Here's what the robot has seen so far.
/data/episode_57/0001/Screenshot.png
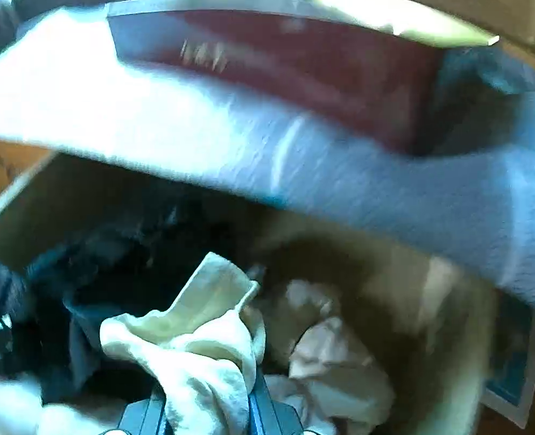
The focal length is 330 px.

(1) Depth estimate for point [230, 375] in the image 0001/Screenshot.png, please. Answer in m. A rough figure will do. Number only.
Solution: 0.09
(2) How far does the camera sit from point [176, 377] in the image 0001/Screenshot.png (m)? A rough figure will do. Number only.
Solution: 0.09
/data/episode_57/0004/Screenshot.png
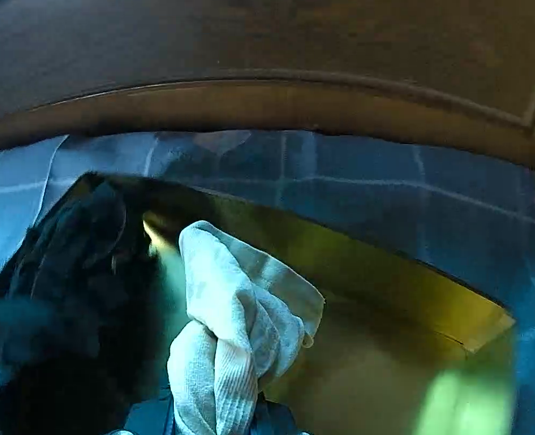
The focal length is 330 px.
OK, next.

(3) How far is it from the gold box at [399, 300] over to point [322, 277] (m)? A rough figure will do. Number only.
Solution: 0.05
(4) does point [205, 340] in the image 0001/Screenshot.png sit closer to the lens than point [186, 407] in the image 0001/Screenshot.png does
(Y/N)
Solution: N
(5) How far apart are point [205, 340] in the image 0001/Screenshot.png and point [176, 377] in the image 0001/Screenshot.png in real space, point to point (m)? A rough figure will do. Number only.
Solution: 0.02
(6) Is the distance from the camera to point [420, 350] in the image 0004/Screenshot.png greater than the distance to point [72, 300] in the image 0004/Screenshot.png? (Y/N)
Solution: Y
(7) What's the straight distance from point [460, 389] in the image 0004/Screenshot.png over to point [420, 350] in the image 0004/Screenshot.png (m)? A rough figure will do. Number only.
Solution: 0.04
